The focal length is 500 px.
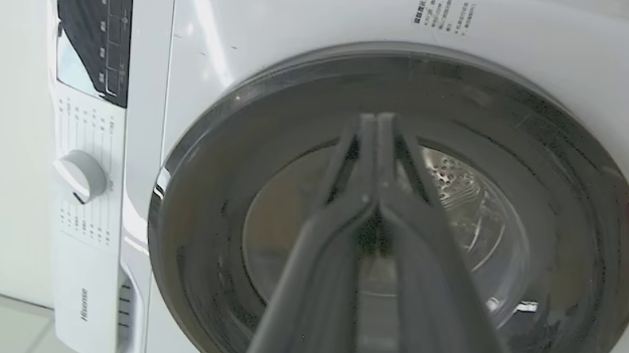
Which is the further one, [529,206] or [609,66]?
[529,206]

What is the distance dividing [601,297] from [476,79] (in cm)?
26.6

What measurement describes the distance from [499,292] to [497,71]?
286mm

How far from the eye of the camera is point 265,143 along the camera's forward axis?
449mm

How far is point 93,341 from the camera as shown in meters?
0.69

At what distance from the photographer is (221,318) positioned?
1.921 feet

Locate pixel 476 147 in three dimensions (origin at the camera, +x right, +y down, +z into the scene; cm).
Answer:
(13.9, -2.5, 42.3)

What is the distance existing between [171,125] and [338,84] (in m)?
0.18

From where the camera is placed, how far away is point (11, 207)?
137.5cm

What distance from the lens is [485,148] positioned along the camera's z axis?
0.42 m

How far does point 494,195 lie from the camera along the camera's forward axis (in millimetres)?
494

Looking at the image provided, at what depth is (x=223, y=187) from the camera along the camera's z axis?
1.599 ft

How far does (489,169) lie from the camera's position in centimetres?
43.8

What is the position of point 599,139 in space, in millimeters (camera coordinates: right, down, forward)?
(254, -32, 423)

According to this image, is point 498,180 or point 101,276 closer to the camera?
point 498,180

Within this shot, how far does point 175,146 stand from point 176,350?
0.32 m

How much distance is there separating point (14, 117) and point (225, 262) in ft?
3.04

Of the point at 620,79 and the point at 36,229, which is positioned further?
the point at 36,229

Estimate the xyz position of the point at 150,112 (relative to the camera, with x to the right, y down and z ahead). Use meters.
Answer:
(-0.156, -0.062, 0.489)

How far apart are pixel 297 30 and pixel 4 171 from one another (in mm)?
1171

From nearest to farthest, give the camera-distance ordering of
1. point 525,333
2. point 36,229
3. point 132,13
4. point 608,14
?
point 608,14, point 132,13, point 525,333, point 36,229

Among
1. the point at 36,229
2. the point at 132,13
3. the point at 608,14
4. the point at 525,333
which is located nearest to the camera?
the point at 608,14

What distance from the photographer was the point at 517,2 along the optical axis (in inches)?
14.59
